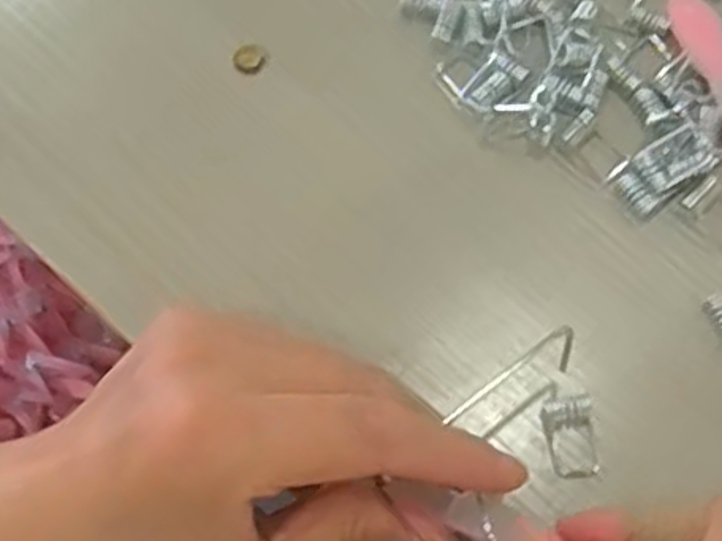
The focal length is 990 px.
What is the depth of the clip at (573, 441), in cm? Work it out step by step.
Edges: (564, 394), (573, 479)
Physical size ≈ 2.5 cm
Size in pixels = sqrt((573 - 564)^2 + (479 - 394)^2) = 85 px
Distance = focal length * physical size / size in pixels = 990 * 2.5 / 85 = 29.1 cm
